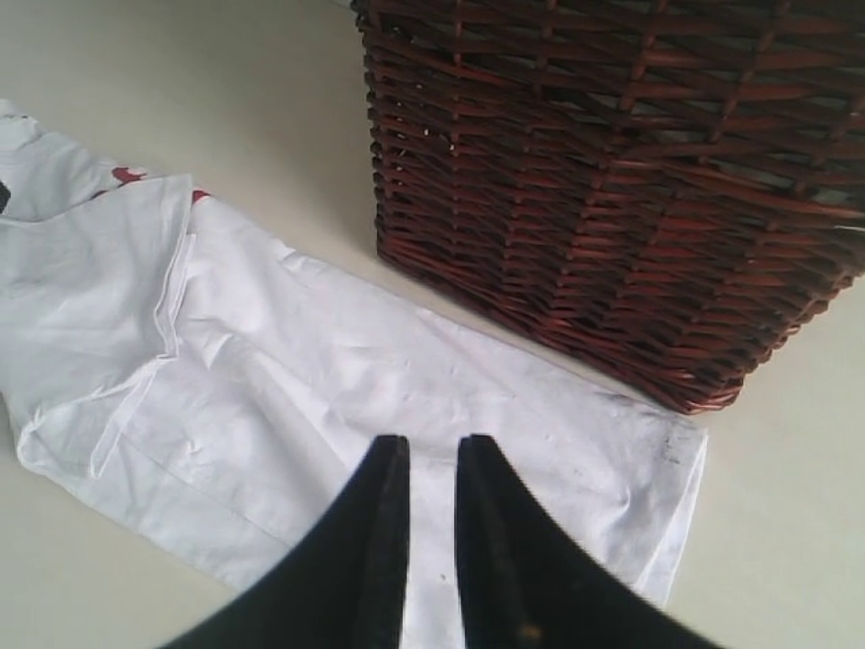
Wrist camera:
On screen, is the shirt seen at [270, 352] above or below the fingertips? Above.
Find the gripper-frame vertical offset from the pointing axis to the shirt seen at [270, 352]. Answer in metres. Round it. Down: 0.13 m.
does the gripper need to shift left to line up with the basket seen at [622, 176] No.
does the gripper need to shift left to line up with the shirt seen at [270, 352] Yes.
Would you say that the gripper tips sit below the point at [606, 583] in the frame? No.
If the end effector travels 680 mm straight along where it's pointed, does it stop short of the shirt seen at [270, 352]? No.
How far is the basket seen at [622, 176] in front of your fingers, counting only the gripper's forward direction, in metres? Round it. 0.22 m.
